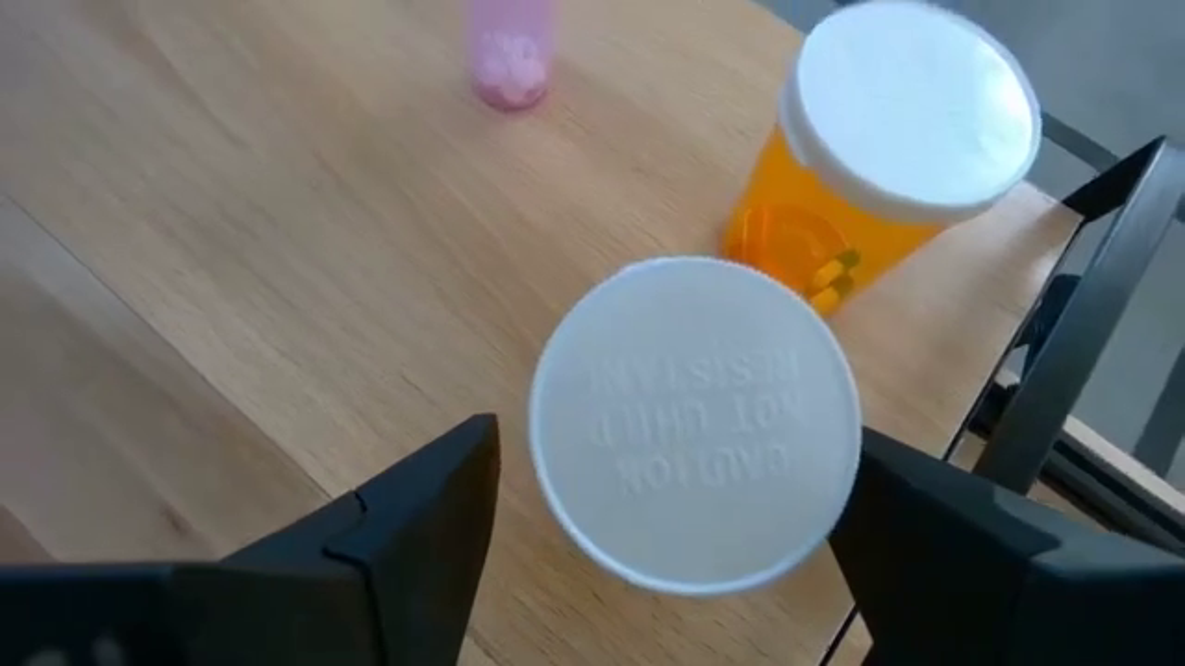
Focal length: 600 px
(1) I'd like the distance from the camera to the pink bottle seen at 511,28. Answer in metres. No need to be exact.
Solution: 0.15
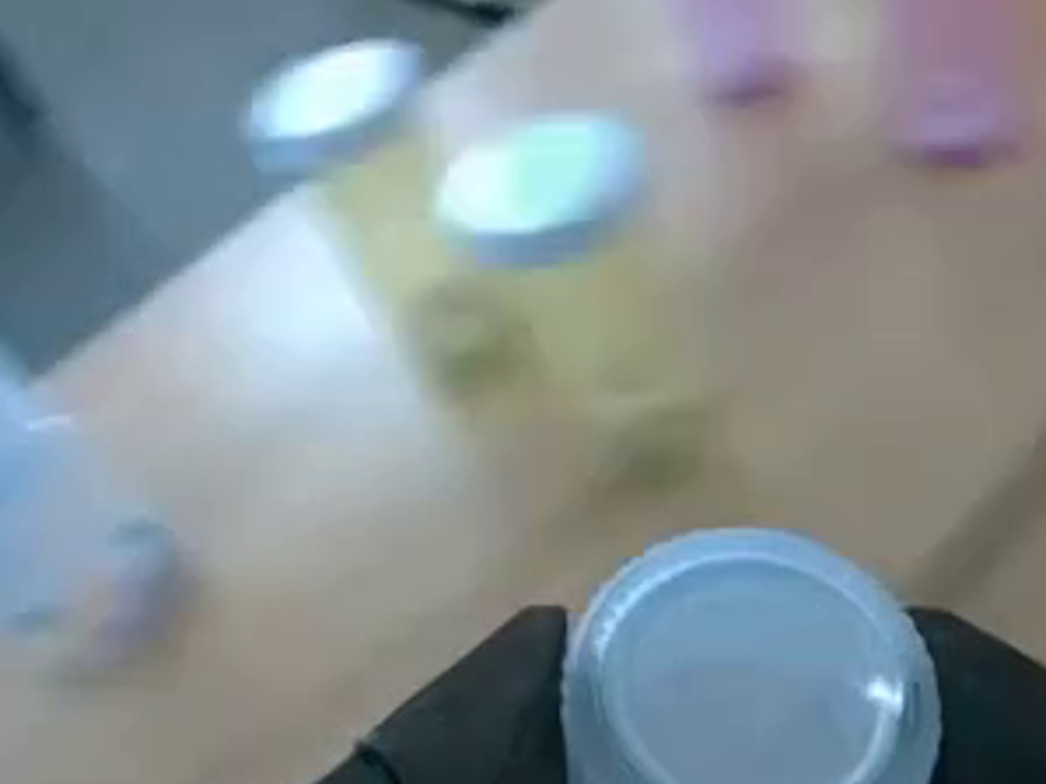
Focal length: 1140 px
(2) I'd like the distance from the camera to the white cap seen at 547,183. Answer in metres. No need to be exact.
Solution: 0.16
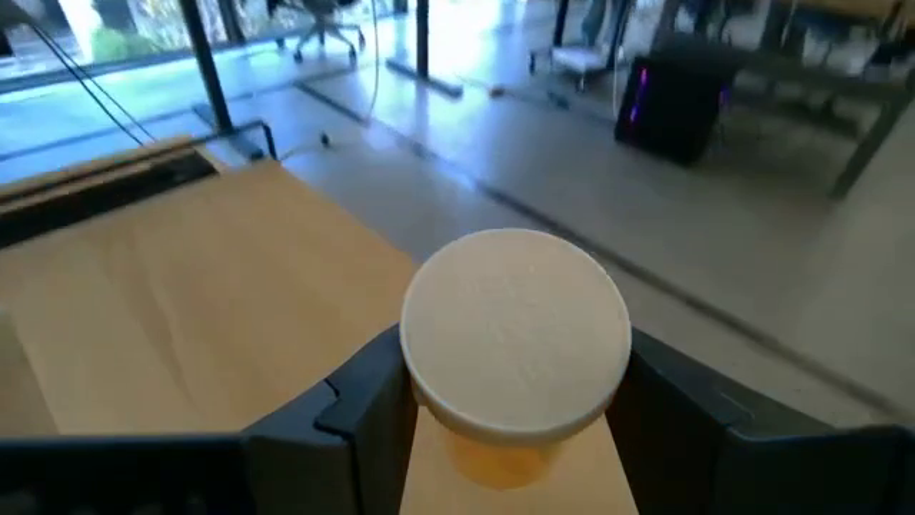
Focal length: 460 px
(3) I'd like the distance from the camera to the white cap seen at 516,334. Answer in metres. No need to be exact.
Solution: 0.08
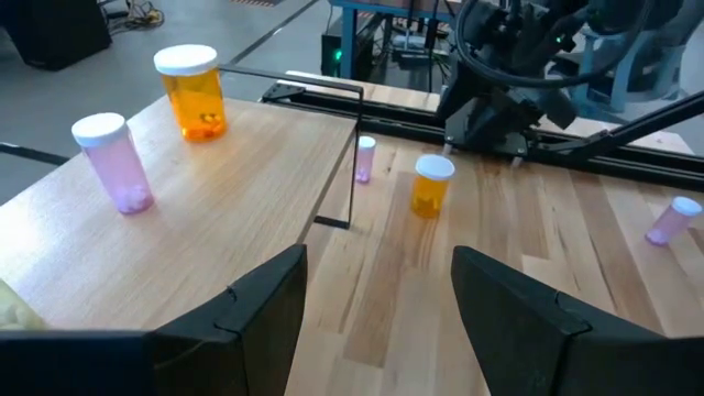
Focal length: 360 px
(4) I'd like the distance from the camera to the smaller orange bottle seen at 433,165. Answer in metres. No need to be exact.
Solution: 0.43
